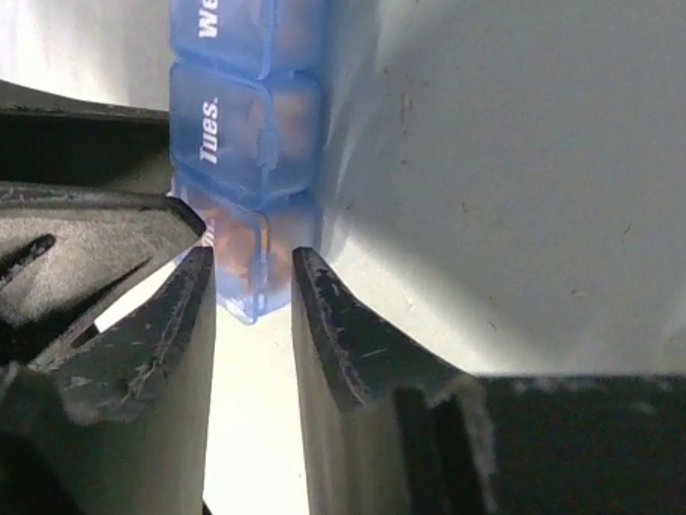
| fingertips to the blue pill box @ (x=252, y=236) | 0.6 cm |
